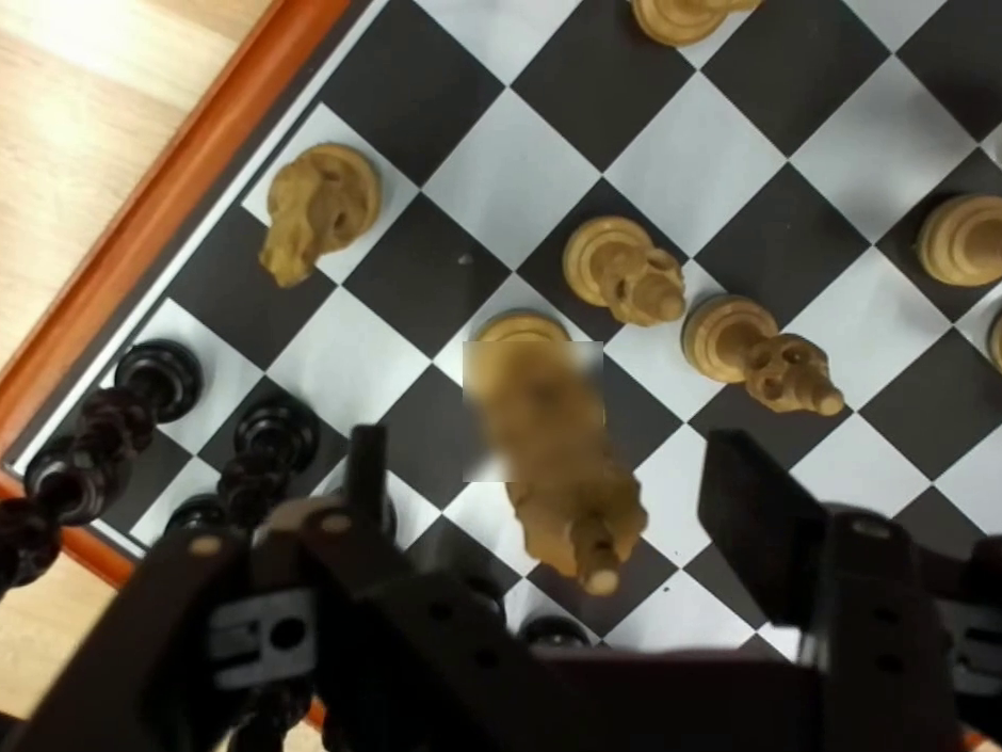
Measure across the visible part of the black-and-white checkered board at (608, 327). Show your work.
Real size ≈ 28.0 cm
Opposite edges: (123, 327), (988, 327)
Size in the image = 988 - 123 = 865 px
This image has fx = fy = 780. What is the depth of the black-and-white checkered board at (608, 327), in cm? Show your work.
Distance from the camera = focal length · real size / size in the image = 780 · 28.0 / 865 = 25.2 cm
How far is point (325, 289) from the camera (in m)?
0.25
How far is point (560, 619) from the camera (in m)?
0.29
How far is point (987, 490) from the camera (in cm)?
26.7
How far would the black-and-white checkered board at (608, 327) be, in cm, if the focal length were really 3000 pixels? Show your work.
Distance from the camera = focal length · real size / size in the image = 3000 · 28.0 / 865 = 97.1 cm
